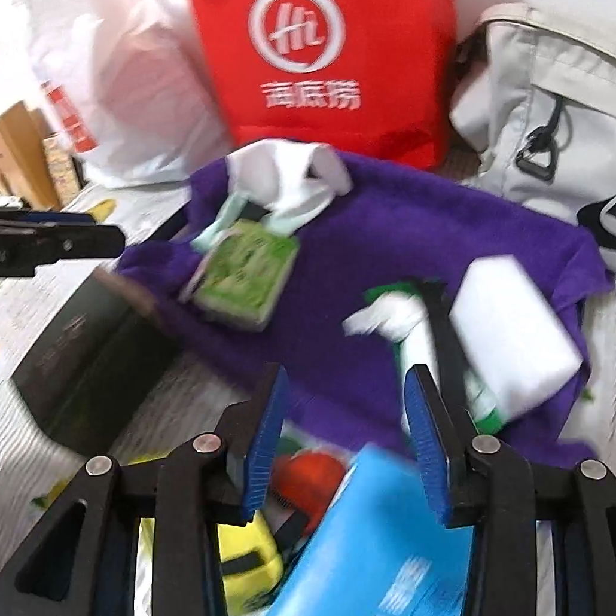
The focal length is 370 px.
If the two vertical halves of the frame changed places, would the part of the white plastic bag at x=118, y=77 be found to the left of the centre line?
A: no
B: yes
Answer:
A: no
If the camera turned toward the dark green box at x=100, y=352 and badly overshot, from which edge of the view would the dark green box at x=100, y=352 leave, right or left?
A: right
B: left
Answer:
A: right
